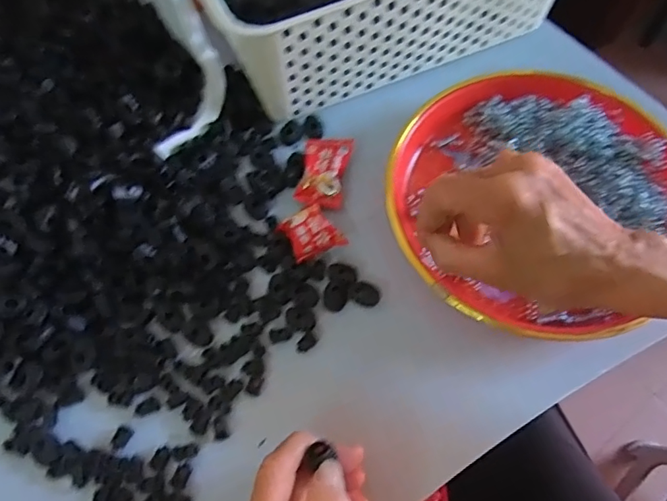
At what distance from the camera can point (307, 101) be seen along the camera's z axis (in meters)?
0.409

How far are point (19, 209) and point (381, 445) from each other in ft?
0.960

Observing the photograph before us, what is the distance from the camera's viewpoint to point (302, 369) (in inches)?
13.30

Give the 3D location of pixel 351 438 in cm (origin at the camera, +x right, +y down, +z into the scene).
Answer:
(1.2, 12.1, 32.1)

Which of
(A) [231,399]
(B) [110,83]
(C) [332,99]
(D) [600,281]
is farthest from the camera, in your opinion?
(C) [332,99]

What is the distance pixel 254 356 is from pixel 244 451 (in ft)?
0.198

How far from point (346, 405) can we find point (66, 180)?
0.253 metres

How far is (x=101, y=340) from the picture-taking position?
33.6cm

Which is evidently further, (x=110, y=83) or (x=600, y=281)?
(x=110, y=83)

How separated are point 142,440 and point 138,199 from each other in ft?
0.564

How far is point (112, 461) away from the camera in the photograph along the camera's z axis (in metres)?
0.309

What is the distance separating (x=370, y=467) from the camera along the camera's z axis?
31.0cm

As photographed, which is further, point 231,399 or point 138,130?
point 138,130

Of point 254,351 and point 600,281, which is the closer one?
point 600,281

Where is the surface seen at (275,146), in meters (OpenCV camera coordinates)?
(-0.049, -0.088, 0.419)

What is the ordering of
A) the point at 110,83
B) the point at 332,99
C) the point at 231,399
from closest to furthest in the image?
the point at 231,399
the point at 110,83
the point at 332,99

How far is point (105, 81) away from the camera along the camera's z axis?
36.9 cm

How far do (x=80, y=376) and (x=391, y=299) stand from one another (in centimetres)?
21.8

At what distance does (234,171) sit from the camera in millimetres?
410

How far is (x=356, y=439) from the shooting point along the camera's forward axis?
320 millimetres

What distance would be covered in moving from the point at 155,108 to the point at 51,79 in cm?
7.1

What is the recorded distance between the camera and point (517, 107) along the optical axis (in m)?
0.405

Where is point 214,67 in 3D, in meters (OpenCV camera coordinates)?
(-0.092, -0.142, 0.384)
